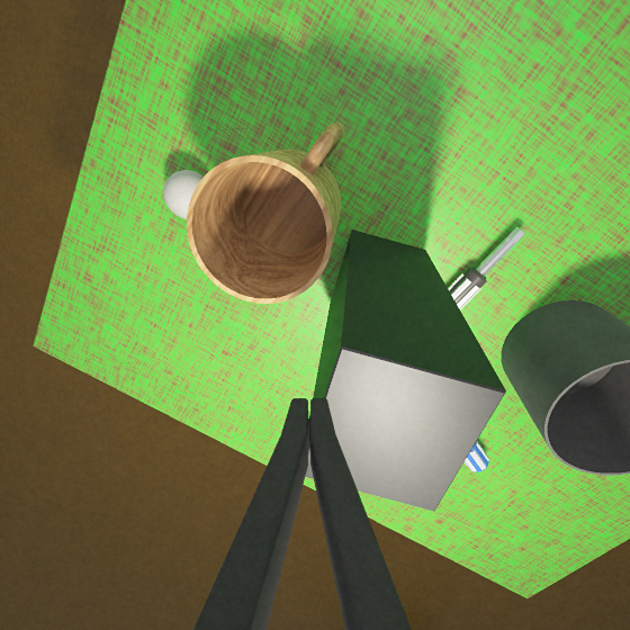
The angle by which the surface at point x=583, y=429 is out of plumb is 1°.
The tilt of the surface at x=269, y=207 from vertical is 90°.
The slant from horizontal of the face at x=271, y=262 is 90°.
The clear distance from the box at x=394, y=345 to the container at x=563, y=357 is 10 centimetres.
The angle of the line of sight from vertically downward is 26°.
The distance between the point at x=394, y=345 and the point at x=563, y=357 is 20 centimetres.
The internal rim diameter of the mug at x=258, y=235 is 8 centimetres.
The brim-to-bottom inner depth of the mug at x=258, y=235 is 11 centimetres.
